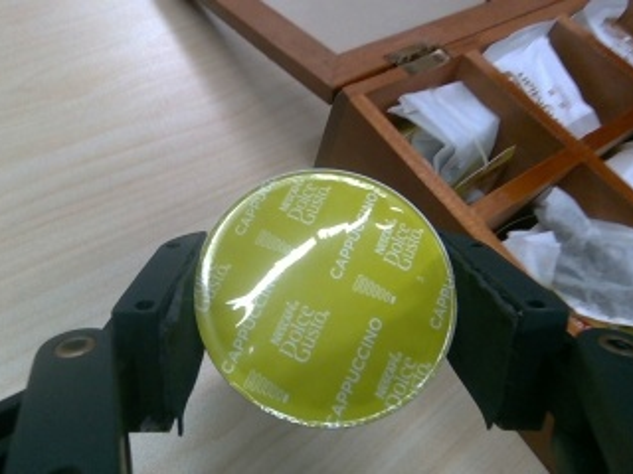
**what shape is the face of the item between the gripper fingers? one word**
round

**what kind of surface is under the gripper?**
light wood-grain tabletop

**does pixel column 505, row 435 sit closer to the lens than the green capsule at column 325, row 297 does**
No

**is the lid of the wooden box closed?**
no, it's open

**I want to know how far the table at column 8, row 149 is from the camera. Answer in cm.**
Approx. 17.3 cm

